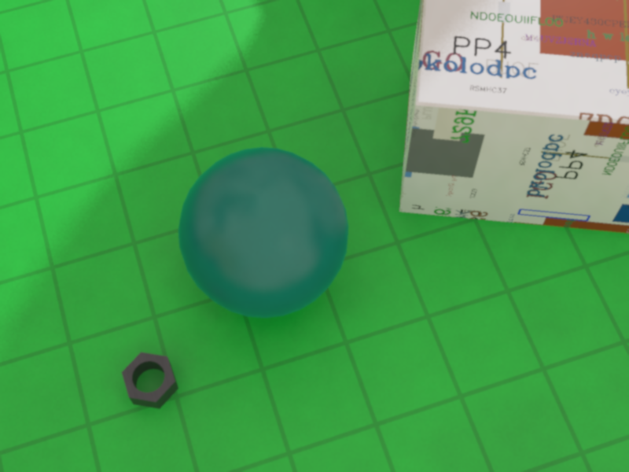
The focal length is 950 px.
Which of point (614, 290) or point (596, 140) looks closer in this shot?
point (596, 140)

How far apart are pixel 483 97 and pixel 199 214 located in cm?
9.5

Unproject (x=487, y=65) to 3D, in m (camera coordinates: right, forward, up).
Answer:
(0.054, 0.296, 0.053)

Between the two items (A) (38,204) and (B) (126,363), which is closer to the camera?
(B) (126,363)

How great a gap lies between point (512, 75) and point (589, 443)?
12.4 cm

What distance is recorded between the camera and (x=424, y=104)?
290 millimetres

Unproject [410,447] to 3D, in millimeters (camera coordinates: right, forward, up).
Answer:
(32, 315, -70)

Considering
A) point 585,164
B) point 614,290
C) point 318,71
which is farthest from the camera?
point 318,71

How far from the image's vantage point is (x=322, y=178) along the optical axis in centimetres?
30.9

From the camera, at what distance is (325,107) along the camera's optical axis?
37.5 centimetres

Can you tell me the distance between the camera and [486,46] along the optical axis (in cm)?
29.9

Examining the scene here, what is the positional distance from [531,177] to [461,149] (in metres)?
0.029

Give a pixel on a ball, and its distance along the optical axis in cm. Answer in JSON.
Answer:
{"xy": [263, 232], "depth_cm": 29.1}

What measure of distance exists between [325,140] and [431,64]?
81mm

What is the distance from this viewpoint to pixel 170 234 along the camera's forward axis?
1.151ft

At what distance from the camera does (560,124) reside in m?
0.291

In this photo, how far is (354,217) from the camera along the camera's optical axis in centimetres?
35.3

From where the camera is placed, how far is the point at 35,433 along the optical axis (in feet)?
1.045
